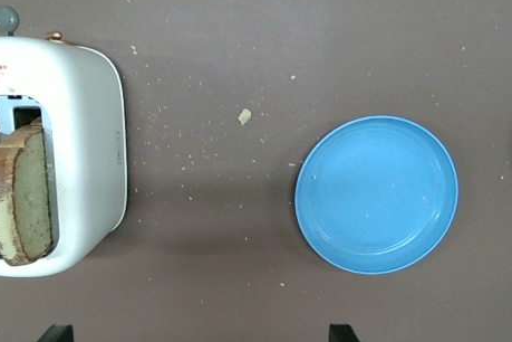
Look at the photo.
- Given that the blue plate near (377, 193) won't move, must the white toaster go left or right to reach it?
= right
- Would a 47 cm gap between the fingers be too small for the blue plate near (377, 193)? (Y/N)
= N
